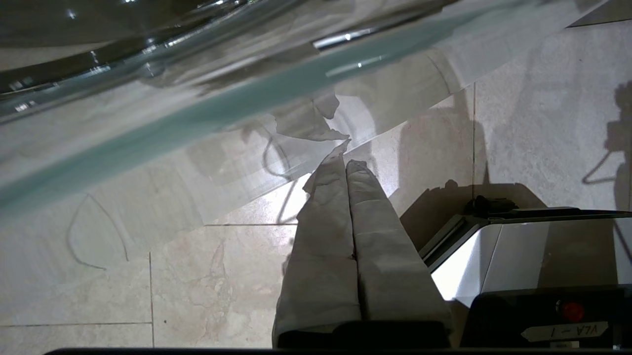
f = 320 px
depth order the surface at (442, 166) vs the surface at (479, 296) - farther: the surface at (442, 166)
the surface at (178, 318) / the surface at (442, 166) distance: 25.5 inches
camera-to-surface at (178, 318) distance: 26.6 inches
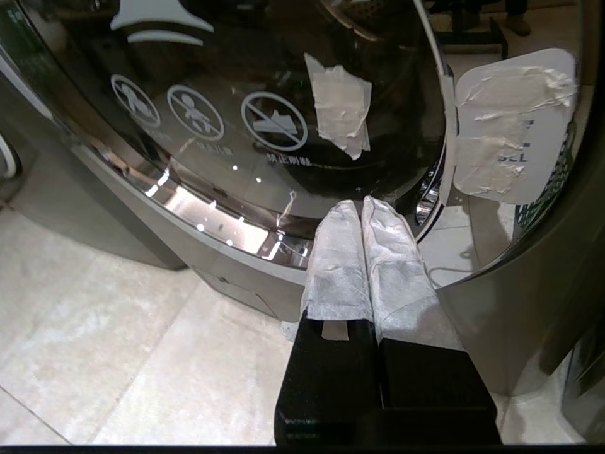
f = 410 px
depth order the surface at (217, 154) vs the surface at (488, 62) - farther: the surface at (217, 154)
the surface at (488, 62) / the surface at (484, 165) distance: 2.9 inches
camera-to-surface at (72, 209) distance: 33.4 inches
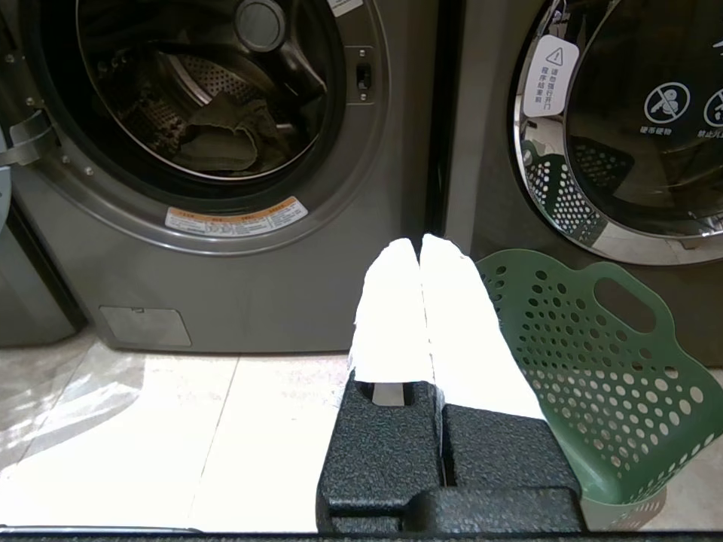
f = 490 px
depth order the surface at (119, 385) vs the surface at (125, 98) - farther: the surface at (119, 385)
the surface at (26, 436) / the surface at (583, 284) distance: 40.8 inches
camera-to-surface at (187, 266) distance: 34.5 inches
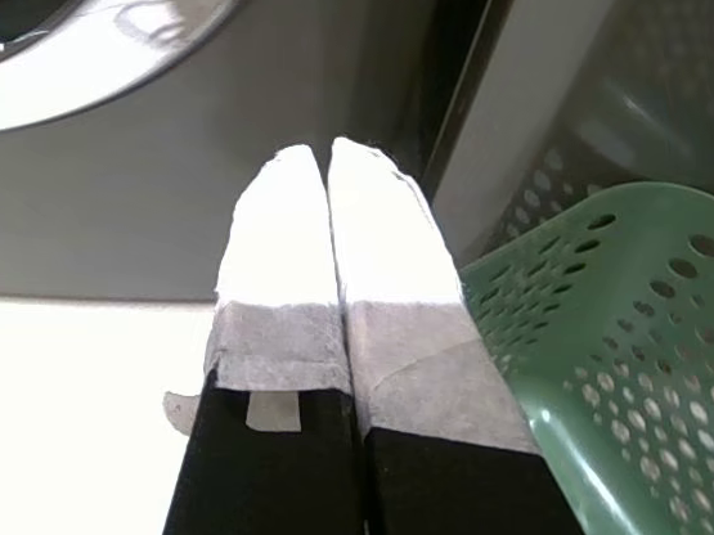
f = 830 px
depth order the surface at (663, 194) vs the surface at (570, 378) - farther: the surface at (570, 378)
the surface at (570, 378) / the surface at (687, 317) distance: 6.5 inches
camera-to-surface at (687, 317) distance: 24.4 inches
